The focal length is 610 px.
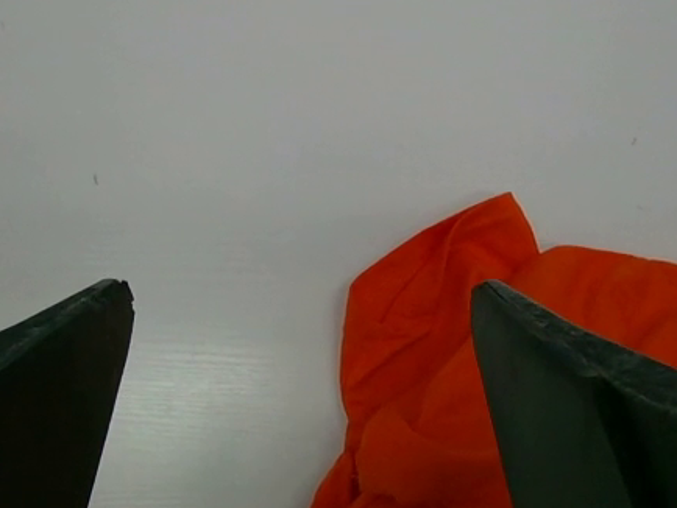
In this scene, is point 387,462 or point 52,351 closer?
point 52,351

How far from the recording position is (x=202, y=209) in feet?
1.242

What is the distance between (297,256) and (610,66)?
0.895 ft

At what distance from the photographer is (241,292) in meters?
0.367

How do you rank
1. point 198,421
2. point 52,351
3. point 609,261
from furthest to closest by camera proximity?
1. point 609,261
2. point 198,421
3. point 52,351

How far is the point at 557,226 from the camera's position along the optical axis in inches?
15.82

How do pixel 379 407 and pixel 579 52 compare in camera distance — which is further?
pixel 579 52

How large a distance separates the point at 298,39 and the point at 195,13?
75mm

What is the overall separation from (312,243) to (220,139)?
0.303 ft

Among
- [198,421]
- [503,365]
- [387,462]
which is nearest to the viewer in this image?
[503,365]

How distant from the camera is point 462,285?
370mm

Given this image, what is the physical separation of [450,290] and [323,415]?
0.343 feet

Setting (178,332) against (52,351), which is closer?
(52,351)

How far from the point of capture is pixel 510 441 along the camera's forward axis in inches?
4.87

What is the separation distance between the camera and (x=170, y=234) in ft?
1.220

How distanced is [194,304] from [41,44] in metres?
0.211

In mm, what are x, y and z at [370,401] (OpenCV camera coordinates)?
(18, 83, 351)

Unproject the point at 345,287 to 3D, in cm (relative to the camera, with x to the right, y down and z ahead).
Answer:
(0.4, 2.0, 37.4)

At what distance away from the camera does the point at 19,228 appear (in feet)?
1.191

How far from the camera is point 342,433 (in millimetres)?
350

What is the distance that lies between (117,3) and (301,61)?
5.36 inches

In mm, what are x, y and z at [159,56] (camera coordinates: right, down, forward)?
(-122, -134, 407)

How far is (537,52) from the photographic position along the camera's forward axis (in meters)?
0.440
